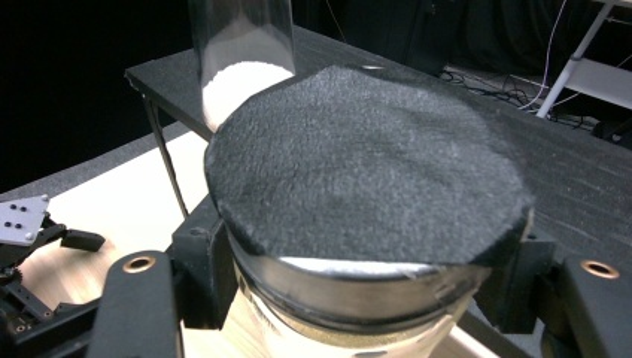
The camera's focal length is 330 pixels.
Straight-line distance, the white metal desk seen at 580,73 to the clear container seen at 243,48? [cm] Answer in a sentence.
They're about 193 cm apart.
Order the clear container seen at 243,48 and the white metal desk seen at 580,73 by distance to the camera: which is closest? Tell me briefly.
the clear container
